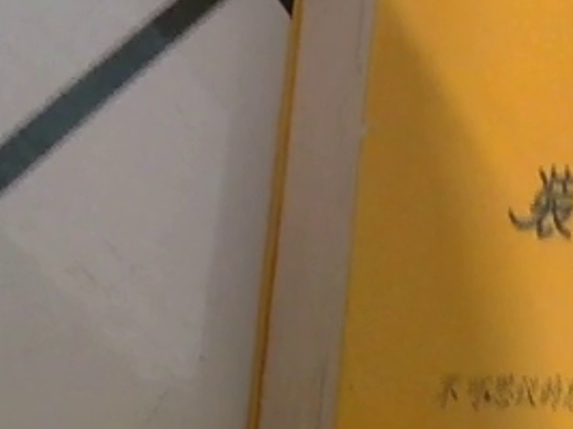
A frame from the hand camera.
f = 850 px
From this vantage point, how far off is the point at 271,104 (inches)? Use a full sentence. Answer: Seen from the camera, the point at 271,104 lies at a depth of 4.1 inches.
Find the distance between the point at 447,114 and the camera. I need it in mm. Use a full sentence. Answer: The estimated depth of the point at 447,114 from the camera is 98 millimetres.
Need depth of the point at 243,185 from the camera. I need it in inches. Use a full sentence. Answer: From where the picture was taken, the point at 243,185 is about 4.0 inches away.
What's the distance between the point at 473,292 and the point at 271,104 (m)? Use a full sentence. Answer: The actual distance between the point at 473,292 and the point at 271,104 is close to 0.033 metres.
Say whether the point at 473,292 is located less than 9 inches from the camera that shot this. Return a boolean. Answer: true
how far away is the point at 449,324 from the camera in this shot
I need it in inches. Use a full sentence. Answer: The estimated depth of the point at 449,324 from the camera is 3.8 inches.
